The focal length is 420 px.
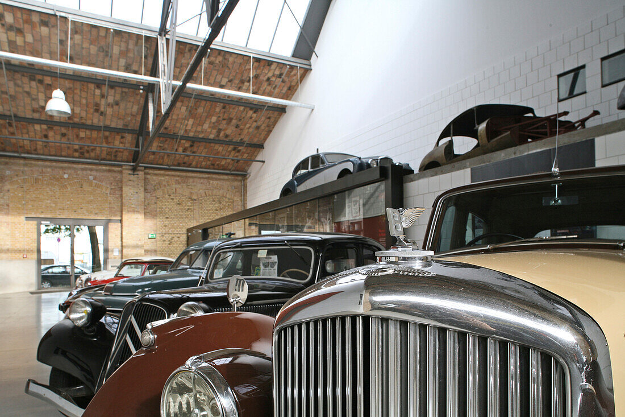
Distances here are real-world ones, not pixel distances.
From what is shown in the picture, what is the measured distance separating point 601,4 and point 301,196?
19.5 ft

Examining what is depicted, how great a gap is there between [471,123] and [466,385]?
6349 millimetres

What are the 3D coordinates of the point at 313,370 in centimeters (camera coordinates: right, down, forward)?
(0, 45, 117)

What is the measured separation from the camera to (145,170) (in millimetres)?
16938

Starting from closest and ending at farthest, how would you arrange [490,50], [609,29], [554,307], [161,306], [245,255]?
[554,307] → [161,306] → [245,255] → [609,29] → [490,50]

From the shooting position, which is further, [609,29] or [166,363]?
[609,29]

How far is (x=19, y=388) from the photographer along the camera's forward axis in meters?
3.87

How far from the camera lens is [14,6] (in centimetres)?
1040

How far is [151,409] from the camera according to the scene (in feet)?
5.22

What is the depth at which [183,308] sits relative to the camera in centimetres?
270

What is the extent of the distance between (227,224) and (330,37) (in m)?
6.71

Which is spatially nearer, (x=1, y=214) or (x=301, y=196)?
(x=301, y=196)

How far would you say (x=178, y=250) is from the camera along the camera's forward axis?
1714cm

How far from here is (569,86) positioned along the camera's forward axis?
6.33m

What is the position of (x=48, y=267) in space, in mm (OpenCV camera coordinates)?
(-9632, 2152, 15234)

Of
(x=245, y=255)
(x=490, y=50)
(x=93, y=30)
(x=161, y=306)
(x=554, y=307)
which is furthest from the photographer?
(x=93, y=30)

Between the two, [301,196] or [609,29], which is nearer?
[609,29]

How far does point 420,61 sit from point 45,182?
13996mm

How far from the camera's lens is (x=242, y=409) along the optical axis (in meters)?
1.30

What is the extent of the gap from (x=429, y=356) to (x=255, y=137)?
1615 centimetres

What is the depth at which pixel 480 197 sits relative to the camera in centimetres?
232

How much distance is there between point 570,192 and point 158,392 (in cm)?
205

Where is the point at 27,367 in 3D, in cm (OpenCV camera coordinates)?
(-308, 172, 452)
